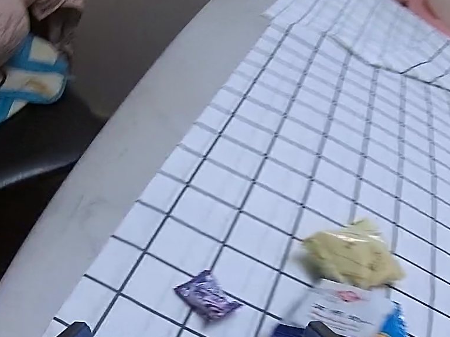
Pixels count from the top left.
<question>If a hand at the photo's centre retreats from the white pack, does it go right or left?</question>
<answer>Left</answer>
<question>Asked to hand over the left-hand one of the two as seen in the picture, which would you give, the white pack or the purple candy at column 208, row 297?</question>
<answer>The purple candy</answer>
